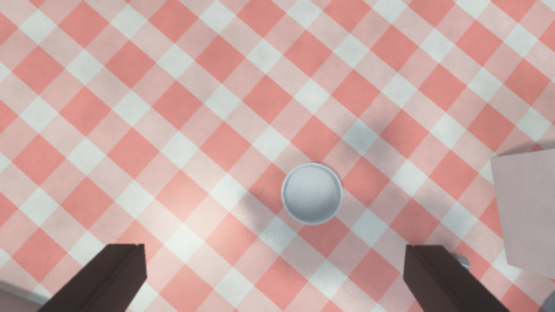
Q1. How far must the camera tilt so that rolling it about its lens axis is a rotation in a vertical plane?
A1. 84°

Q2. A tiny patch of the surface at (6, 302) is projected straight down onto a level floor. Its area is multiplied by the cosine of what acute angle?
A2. 90°

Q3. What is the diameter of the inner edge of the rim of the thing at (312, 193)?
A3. 5 centimeters

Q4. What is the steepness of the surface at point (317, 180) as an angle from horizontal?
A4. 0°

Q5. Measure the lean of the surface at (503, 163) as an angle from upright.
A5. 0°

